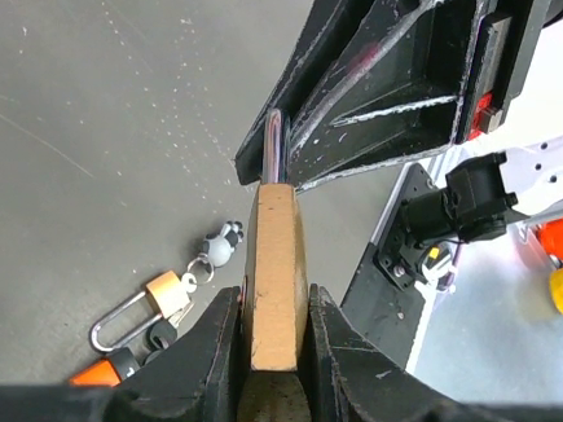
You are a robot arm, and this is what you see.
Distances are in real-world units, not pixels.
The spot at column 366, row 155 lies at a distance from the spot at column 492, row 359 of about 0.620 metres.
Between the spot at column 513, row 91 and the spot at column 324, row 130, the distance is 0.074 metres.
The nearer to the camera, of the spot at column 366, row 155 and the spot at column 435, row 205, is the spot at column 366, row 155.
Between the spot at column 492, row 359 and the spot at column 544, row 201, the more distant from the lens is the spot at column 492, row 359.
From the look of it, the spot at column 513, row 91 is 0.192 metres from the camera.
distance from the spot at column 544, row 201 to the spot at column 435, row 205 is roughly 0.125 metres
Along the camera's viewing axis, the spot at column 382, row 317 is 0.568 metres out.
